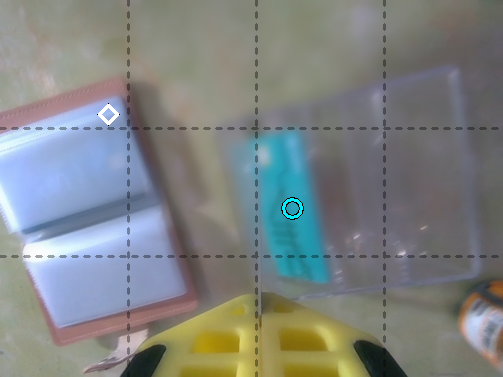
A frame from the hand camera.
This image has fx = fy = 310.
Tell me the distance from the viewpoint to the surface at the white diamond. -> 19 centimeters
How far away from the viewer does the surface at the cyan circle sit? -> 17 centimeters
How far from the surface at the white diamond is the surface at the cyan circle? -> 13 centimeters
